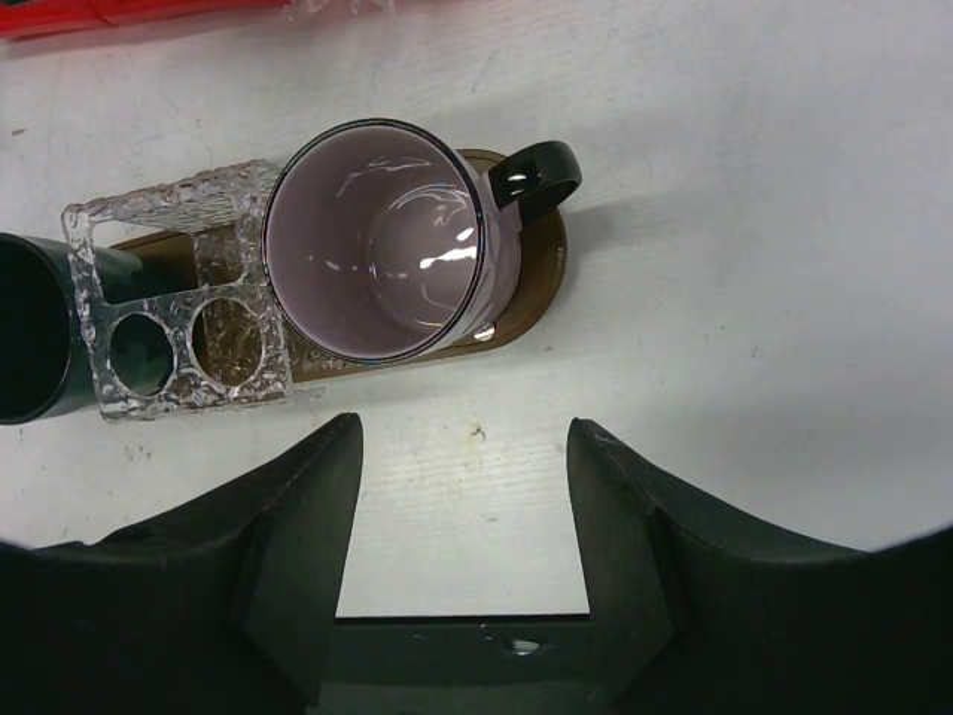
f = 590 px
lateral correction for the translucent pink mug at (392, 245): left by 0.037 m
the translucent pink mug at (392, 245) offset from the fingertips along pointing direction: 0.146 m
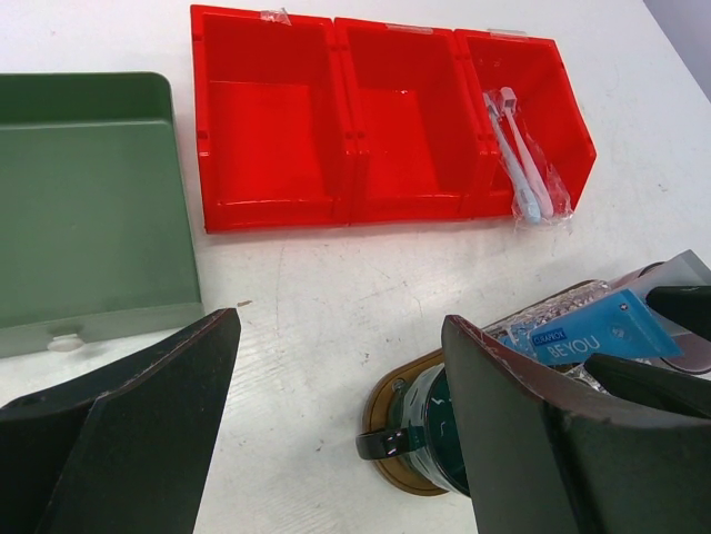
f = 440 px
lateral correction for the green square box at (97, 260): left by 0.200 m
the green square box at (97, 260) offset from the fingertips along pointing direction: 0.140 m
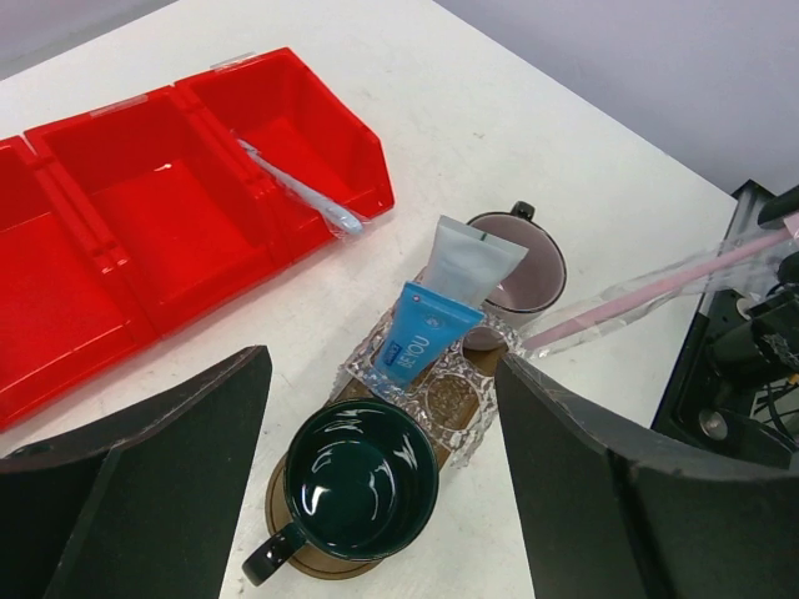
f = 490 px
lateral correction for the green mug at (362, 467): left by 0.020 m
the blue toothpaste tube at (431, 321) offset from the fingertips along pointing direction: 0.086 m
